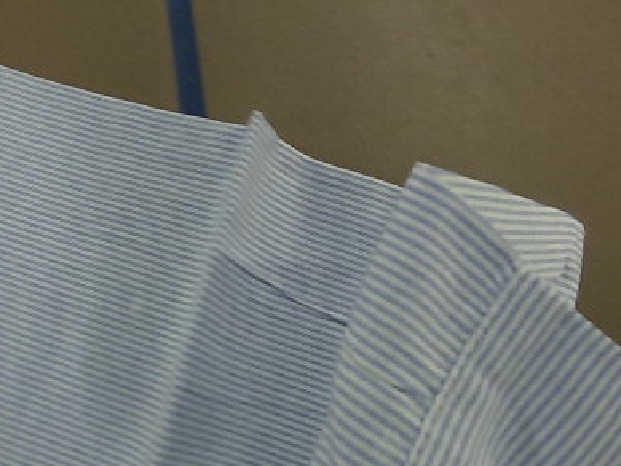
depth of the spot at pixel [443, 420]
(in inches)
6.1 in

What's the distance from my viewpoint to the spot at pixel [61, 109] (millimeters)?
288 mm

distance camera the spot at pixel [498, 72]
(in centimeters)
26.7 cm

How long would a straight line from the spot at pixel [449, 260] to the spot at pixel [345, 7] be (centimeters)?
15.0 cm

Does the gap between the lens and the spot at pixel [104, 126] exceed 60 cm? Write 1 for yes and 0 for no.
0

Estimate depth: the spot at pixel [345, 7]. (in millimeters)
283 mm

